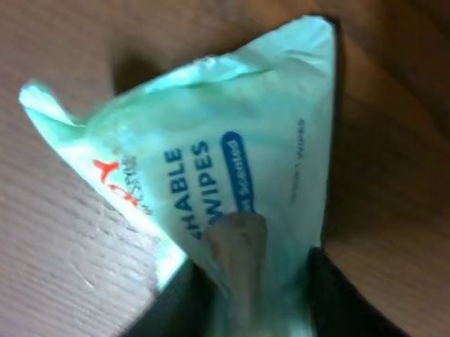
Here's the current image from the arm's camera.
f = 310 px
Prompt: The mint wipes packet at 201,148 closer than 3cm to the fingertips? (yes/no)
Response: no

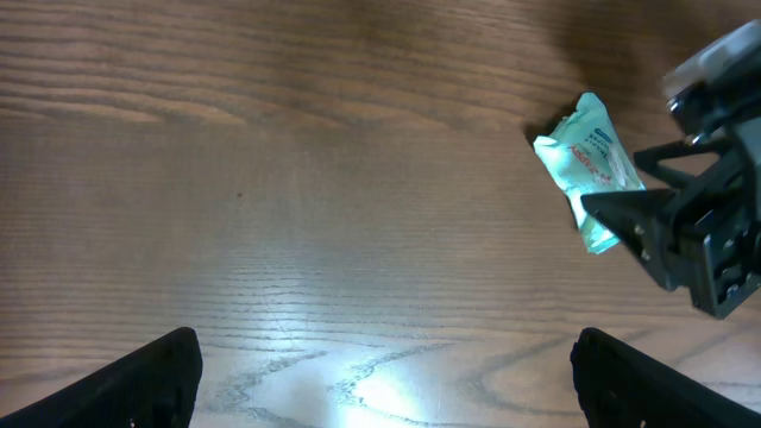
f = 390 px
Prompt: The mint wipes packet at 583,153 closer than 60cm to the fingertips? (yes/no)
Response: yes

